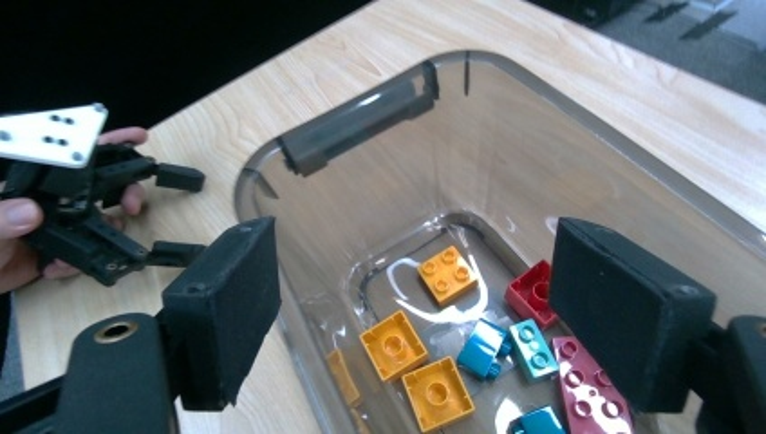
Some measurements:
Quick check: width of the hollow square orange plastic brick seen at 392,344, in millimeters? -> 33
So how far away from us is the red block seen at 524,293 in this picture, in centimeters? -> 25.3
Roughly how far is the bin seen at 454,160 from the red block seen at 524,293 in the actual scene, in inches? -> 4.0
